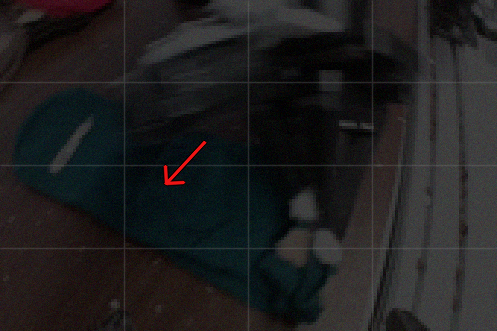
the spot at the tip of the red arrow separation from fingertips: 5 inches
